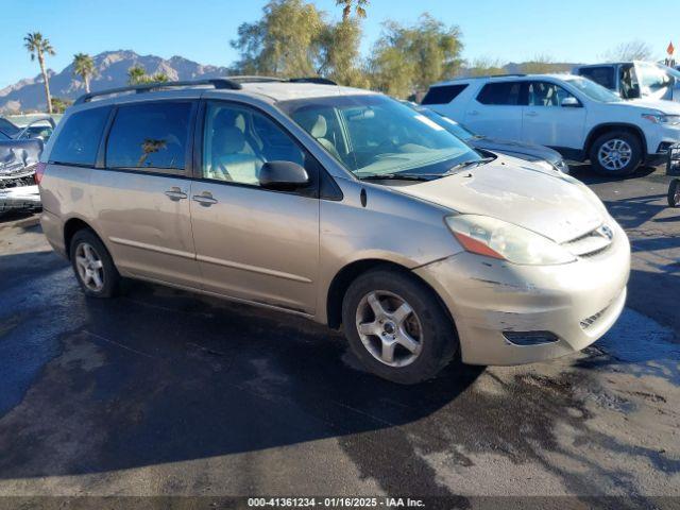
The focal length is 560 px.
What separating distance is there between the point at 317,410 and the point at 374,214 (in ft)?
3.86

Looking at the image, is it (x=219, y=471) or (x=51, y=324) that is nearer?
(x=219, y=471)

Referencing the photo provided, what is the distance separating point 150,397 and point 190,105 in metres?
2.12

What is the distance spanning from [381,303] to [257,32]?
40.9m

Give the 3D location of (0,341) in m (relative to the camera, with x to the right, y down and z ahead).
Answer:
(-2.71, 0.69, 4.46)

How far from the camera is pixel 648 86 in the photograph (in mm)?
14297

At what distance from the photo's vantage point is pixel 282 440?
2.97 meters

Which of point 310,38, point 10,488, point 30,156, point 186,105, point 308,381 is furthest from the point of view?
point 310,38

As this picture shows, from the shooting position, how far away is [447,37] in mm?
47969

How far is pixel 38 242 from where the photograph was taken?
7707 mm

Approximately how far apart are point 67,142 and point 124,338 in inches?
79.6

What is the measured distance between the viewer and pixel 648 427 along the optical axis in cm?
292

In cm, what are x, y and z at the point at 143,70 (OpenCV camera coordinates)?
(-1951, -1834, 5569)

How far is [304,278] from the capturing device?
3596 millimetres

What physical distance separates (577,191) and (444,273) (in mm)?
1416

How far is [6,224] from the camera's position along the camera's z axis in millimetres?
8992

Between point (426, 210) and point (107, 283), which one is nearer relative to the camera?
point (426, 210)

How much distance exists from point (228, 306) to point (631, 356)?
3134 millimetres

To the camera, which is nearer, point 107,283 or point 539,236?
point 539,236

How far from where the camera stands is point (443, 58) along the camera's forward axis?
159 feet

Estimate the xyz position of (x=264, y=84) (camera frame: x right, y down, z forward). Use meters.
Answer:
(-0.60, -1.34, 4.40)

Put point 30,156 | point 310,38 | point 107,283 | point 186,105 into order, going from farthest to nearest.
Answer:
1. point 310,38
2. point 30,156
3. point 107,283
4. point 186,105

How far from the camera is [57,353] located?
4.20 meters
